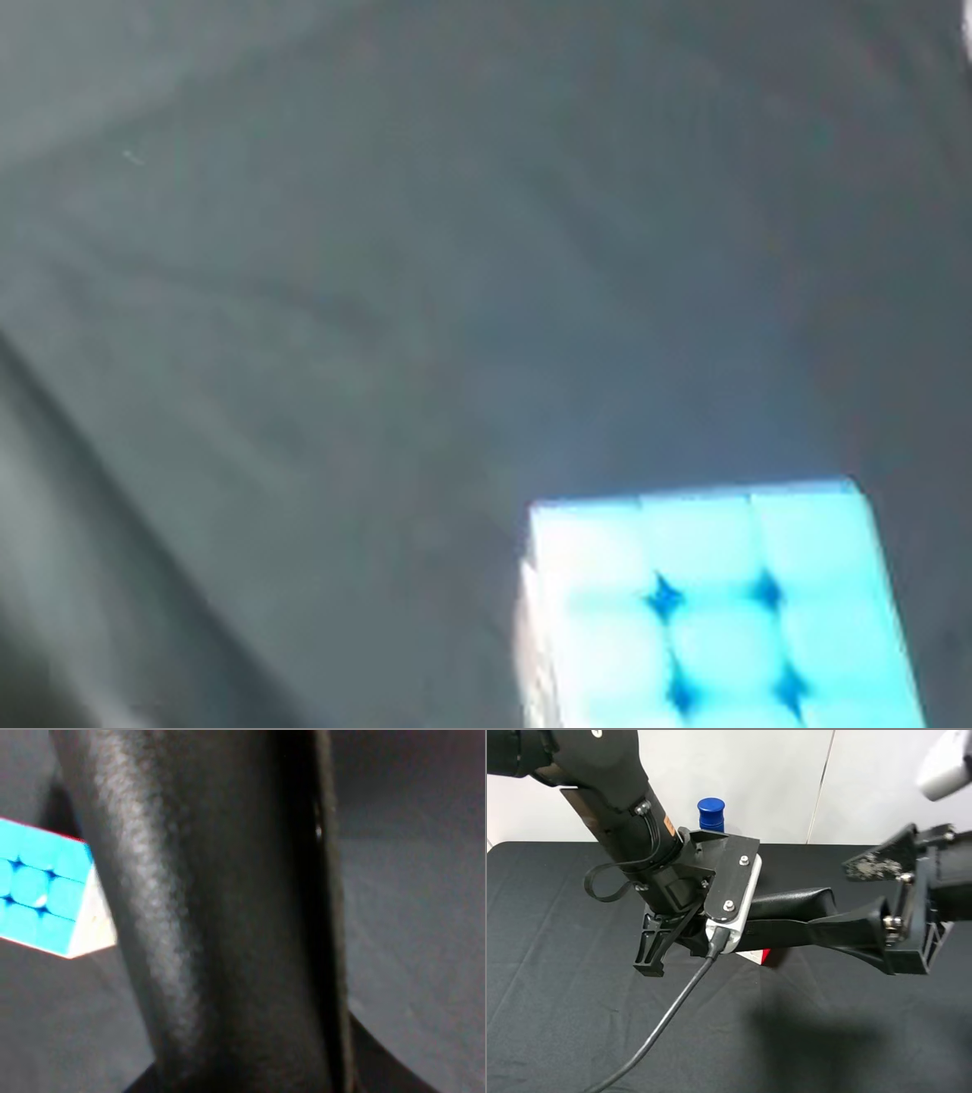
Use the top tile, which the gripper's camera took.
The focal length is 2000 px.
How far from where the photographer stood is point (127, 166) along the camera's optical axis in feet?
1.388

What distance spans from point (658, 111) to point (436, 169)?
0.050m

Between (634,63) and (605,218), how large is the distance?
42mm

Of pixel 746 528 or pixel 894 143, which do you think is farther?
pixel 894 143

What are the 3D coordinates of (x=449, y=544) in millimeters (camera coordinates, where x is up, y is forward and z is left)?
(-35, 382, 7)

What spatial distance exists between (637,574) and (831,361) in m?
0.103

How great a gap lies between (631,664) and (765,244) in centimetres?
13.4

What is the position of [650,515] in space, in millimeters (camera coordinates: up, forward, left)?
(-25, 328, -27)

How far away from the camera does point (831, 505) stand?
0.332 meters

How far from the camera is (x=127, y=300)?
1.330 ft

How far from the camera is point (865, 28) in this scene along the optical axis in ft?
1.490

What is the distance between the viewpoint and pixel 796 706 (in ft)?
1.030

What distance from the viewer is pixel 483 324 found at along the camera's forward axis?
0.408m

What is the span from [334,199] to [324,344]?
0.036m

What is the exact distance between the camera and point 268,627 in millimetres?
371

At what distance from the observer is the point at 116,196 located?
419 mm

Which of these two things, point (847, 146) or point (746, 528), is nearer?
point (746, 528)

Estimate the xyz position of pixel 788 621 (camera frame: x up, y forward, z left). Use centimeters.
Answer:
(-4.1, 32.1, -4.8)

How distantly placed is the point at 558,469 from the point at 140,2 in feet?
0.483

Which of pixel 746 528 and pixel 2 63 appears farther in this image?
pixel 2 63

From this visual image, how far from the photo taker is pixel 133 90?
434mm
